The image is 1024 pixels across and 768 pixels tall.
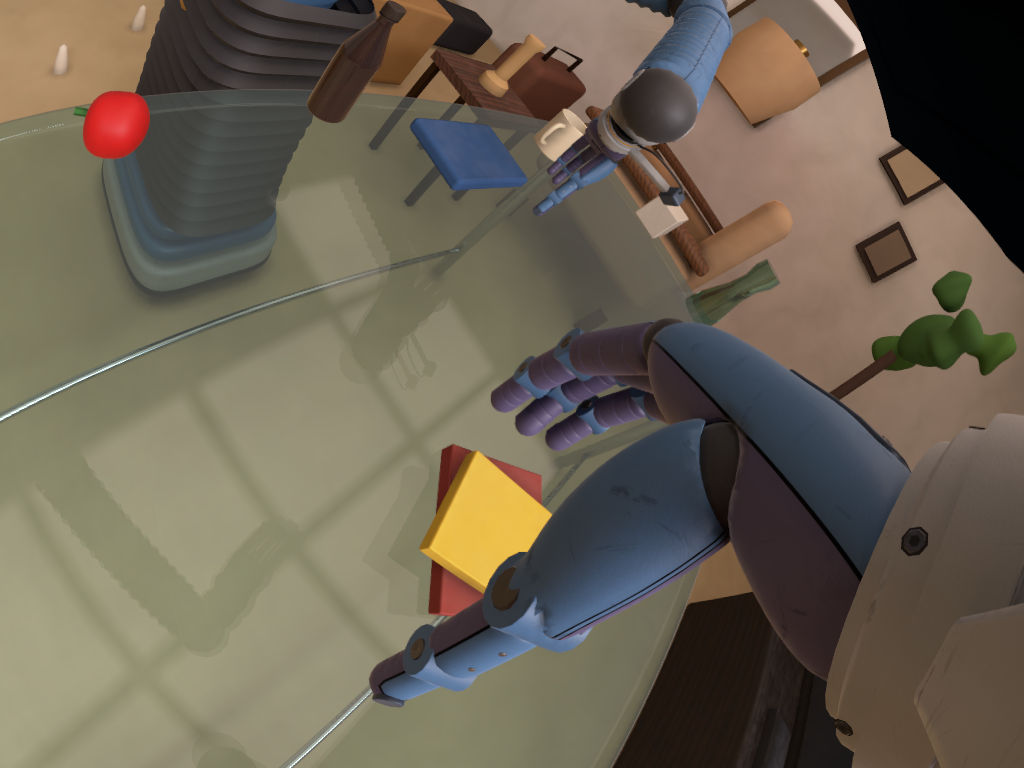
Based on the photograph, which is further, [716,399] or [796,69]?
[796,69]

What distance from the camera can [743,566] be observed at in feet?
0.232

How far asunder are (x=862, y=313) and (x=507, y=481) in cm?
349.0

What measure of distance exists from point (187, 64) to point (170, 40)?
14.4 centimetres

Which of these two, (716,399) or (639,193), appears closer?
(716,399)

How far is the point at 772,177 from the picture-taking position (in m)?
2.733

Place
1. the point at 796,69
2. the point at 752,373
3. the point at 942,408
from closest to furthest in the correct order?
the point at 752,373 → the point at 796,69 → the point at 942,408

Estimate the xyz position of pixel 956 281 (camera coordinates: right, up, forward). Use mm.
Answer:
(2204, 508, 1509)

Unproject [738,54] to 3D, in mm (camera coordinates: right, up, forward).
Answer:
(1189, 1730, 1802)

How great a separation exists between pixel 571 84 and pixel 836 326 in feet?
8.380

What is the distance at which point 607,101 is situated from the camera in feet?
10.294

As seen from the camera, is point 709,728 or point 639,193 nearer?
point 709,728

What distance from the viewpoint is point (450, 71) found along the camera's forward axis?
4.490 ft

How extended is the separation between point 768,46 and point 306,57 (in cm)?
229.9

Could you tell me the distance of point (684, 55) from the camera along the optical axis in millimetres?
413

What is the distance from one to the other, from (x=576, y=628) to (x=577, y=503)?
1.19 inches

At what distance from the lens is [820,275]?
9.195ft

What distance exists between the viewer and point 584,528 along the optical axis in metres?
0.089

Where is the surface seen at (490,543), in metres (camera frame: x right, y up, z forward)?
(-0.019, -0.141, 0.395)

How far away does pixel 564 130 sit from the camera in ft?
2.874

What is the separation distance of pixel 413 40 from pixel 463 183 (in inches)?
70.49

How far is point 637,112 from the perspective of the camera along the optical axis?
407mm

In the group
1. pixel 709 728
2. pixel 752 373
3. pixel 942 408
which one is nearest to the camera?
pixel 752 373
